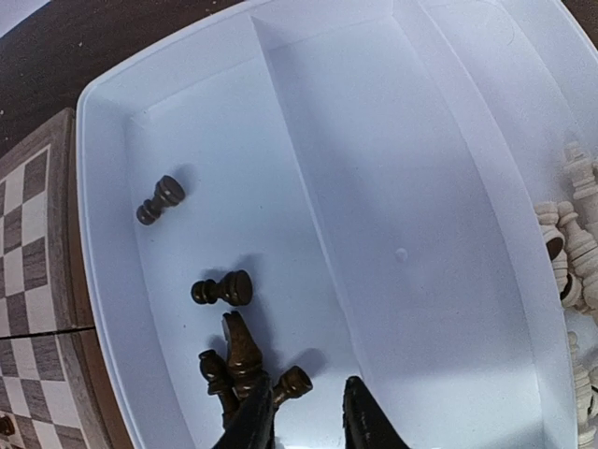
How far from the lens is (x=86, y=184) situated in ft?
0.425

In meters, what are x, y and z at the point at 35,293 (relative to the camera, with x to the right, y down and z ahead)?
(-0.164, 0.044, 0.143)

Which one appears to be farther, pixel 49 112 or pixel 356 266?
pixel 49 112

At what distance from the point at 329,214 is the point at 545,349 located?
0.118 metres

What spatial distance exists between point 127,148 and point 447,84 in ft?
0.598

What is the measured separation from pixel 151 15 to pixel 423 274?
0.264m

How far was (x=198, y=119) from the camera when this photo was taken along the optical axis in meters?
0.164

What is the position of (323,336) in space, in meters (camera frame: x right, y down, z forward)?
(0.009, 0.050, 0.134)

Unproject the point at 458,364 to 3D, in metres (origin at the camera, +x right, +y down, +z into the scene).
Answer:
(0.069, 0.064, 0.121)

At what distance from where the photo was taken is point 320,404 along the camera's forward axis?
12.8 cm

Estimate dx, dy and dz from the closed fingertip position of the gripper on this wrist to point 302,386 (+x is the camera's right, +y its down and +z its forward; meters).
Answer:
(-0.002, 0.015, 0.031)

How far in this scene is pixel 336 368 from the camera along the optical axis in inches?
5.13

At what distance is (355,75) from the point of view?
0.498ft

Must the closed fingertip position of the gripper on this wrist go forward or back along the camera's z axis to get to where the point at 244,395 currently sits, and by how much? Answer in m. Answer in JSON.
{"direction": "forward", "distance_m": 0.032}

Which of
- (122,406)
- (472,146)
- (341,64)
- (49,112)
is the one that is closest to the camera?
(122,406)

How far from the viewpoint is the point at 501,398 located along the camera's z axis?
11.3cm

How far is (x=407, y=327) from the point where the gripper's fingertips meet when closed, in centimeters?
5.7

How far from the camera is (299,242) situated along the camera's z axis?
0.469 feet

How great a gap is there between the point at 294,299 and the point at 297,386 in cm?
3.9

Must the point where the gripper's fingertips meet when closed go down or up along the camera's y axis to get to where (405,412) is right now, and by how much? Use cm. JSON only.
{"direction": "down", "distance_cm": 3.2}

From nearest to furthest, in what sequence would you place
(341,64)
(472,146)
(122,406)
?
(122,406)
(472,146)
(341,64)

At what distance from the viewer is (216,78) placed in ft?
0.546

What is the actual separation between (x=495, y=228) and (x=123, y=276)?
17.9 cm

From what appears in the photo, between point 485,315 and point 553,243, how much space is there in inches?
1.74

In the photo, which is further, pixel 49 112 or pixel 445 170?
pixel 49 112

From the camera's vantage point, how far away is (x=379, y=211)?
0.139 meters
